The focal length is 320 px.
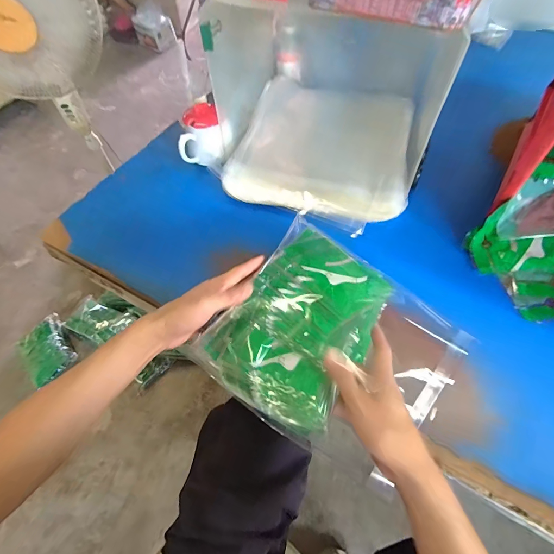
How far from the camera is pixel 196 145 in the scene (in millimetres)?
625

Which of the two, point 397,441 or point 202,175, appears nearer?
point 397,441

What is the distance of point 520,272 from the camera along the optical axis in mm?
504

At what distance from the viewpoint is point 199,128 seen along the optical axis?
0.604 metres

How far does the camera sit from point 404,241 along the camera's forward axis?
543 millimetres

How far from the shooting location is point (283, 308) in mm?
405

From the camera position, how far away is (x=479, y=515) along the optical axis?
89.5cm

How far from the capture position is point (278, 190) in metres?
0.584

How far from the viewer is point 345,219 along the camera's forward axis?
56.1cm

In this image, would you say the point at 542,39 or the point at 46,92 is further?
the point at 46,92

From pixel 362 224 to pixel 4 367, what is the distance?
1402 mm

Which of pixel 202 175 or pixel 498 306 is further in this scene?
pixel 202 175

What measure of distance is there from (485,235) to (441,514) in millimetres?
425

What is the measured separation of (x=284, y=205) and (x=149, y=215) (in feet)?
0.831

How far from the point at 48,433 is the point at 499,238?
2.193ft

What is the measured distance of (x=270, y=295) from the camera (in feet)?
1.377

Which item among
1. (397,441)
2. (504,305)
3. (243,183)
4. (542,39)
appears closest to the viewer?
(397,441)

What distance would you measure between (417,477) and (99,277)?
543 millimetres

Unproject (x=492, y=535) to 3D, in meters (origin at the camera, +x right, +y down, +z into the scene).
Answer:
(0.621, 0.742, 0.920)

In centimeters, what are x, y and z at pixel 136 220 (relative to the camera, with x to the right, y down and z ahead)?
(-26.1, -10.5, 59.3)

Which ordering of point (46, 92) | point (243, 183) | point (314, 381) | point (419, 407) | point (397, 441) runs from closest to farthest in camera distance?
point (397, 441), point (314, 381), point (419, 407), point (243, 183), point (46, 92)

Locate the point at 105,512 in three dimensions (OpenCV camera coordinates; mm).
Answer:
(-516, 710, 963)

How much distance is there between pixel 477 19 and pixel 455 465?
1.167m
